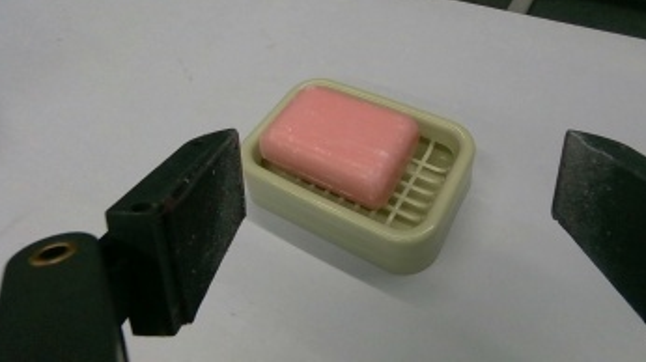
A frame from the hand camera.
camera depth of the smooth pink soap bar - 0.21m.
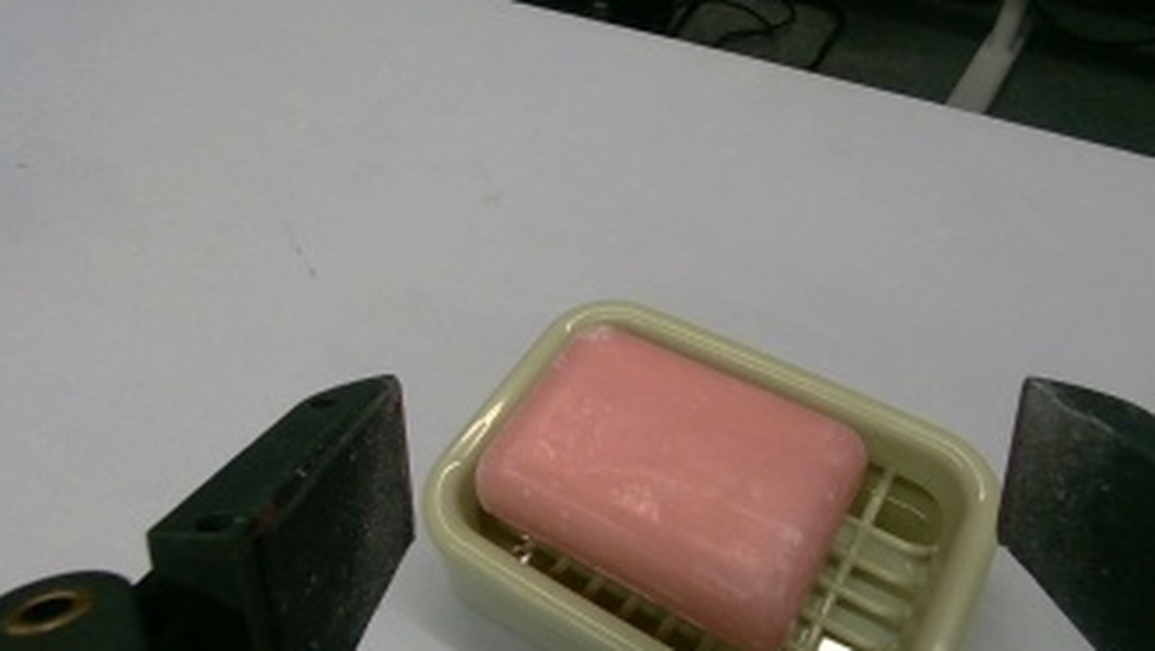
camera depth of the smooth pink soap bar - 0.16m.
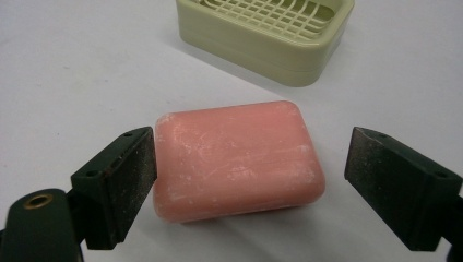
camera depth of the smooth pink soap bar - 0.10m.
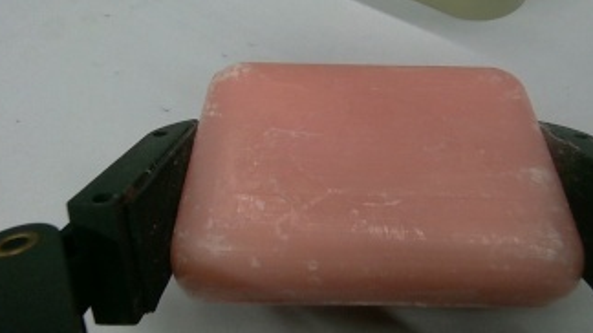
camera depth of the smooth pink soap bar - 0.07m.
